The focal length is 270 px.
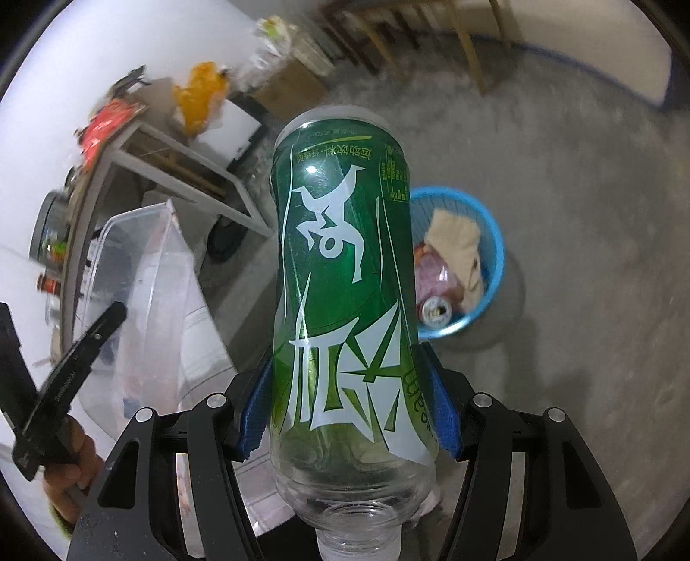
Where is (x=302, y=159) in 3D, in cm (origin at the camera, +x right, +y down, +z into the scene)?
(-2.1, -5.1, 10.1)

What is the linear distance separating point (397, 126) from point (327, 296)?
89.4cm

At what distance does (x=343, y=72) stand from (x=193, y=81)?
0.92m

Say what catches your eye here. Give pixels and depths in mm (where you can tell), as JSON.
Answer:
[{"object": "blue trash bin", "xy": [487, 241]}, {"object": "empty green-labelled plastic bottle", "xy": [345, 276], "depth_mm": 91}, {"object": "cluttered side table", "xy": [128, 135]}, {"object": "concrete floor", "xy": [581, 215]}]

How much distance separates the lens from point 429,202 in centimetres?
44.8

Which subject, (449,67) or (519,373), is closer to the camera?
(519,373)

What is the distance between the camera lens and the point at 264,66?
893 mm

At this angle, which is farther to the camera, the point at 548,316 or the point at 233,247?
the point at 233,247

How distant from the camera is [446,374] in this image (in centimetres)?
8.6

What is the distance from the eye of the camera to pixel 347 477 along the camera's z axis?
6.9 centimetres

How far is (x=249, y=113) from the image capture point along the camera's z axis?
48.54 inches

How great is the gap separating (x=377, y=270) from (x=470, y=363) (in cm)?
50.3

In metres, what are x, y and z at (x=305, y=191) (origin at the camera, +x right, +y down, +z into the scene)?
(-0.019, -0.036, 0.098)

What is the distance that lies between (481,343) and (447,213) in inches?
10.80

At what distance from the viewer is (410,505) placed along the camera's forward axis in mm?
70

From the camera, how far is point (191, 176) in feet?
3.77

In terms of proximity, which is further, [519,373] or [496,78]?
[496,78]

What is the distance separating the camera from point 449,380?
83 mm
